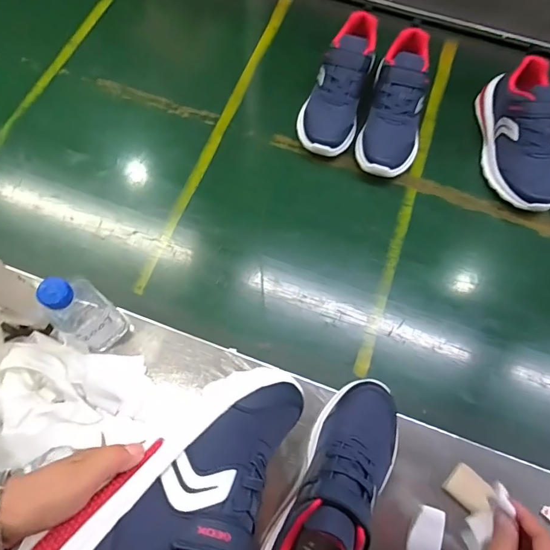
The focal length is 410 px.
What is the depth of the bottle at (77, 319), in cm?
51.2
